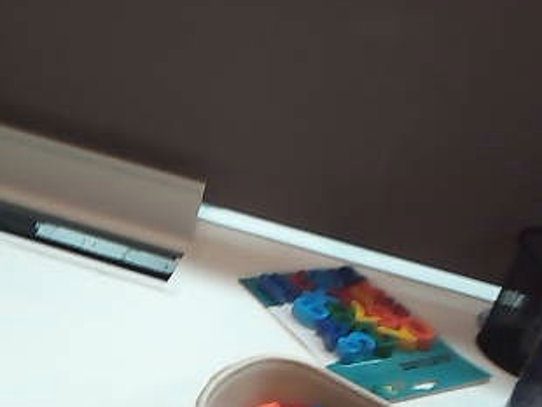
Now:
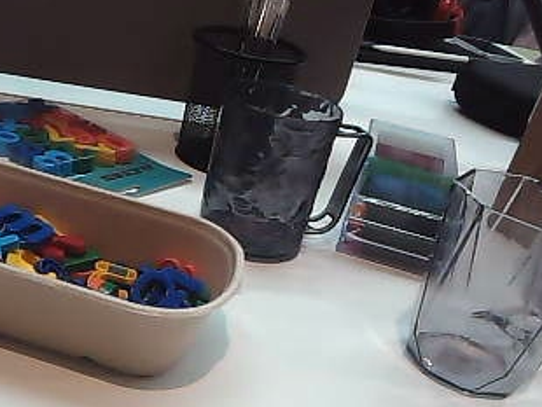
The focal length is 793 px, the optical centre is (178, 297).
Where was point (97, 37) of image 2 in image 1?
[417, 217]
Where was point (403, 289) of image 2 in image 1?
out of view
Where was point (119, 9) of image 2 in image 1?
[445, 196]
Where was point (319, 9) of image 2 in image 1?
out of view
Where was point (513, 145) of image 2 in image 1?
out of view
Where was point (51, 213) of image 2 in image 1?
out of view
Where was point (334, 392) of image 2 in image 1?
out of view
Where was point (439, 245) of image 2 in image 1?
out of view
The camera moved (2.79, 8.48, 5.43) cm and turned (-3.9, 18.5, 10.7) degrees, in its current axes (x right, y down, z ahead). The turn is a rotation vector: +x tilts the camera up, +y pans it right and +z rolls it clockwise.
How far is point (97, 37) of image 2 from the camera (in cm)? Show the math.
Same point in image 1: (417, 217)
Lens distortion: small
With the camera's turn undone = (417, 217) rotated by (3.9, -18.5, -10.7) degrees = (133, 148)
Shift in y = 148 − 37 = 111 px
Pixels from centre = 148 − 297 = -149 px
Depth = (focal length × move down − pixels from centre × move ahead) ÷ shift = (793 × 8.48 − (-149) × 5.43) ÷ 111 = (6724.64 − (-809.07)) ÷ 111 = 7533.71 ÷ 111 = 67.9 cm
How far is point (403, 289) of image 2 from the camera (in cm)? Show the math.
Same point in image 1: out of view, so can't triangulate
Estimated depth ≈ 52.6 cm
